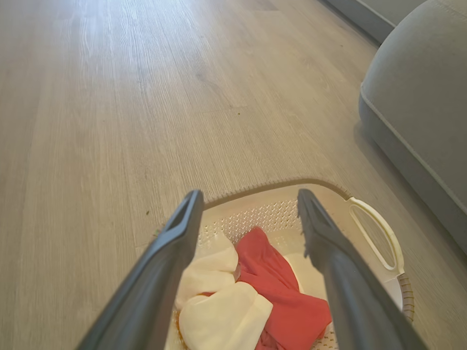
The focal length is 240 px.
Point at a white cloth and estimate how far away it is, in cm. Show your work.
Location: (223, 319)
Edge pixels: (179, 315), (268, 315)
Apparent size = 268 − 179 = 89 px
Real size ≈ 11.4 cm
Depth = focal length × real size ÷ apparent size = 240 × 11.4 ÷ 89 = 30.7 cm
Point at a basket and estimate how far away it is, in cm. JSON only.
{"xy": [261, 207], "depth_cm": 37.6}
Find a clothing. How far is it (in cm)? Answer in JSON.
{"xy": [298, 320], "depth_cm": 34.3}
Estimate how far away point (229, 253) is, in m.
0.365
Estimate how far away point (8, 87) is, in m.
0.605
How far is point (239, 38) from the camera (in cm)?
89.7
